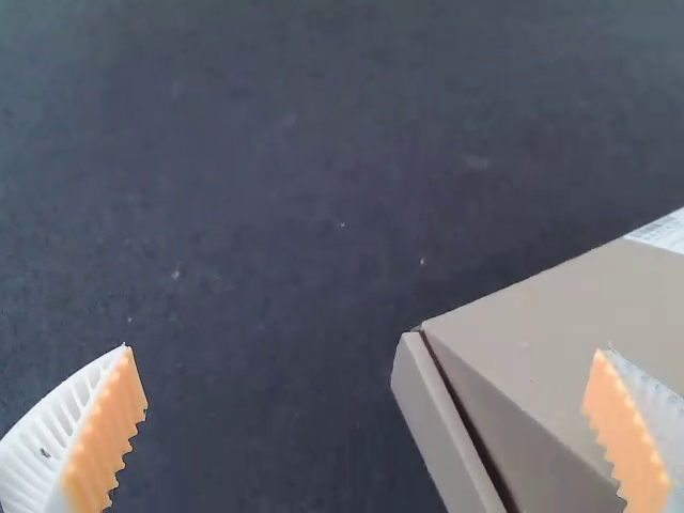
how far apart point column 41, row 327 and the box at pixel column 534, row 375
Tell me briefly.
=> I'd say 26.4 centimetres.
how far apart point column 51, row 375 and point column 390, row 202
Tell me briefly.
=> I'd say 21.7 centimetres.
how far apart point column 400, row 143 and point column 329, row 393
Tell me briefly.
=> I'd say 15.5 centimetres.
how far apart point column 321, row 149 and point column 538, row 161
Tell me briefly.
=> I'd say 13.3 centimetres.
Is it the box at pixel column 534, row 375 or point column 51, row 375 that's closer to the camera? Tell me briefly.
=> The box at pixel column 534, row 375, I think.
Which has the larger depth value, point column 329, row 393 or point column 321, row 149? Tell me briefly.
=> The farther one is point column 321, row 149.
Along the viewing direction, how far away is point column 41, row 327? Tell me briefly.
=> 28.8 centimetres or so.
Estimate how far from the lens point column 538, row 161 is. Tell me briefly.
=> Roughly 34.7 centimetres from the viewpoint.
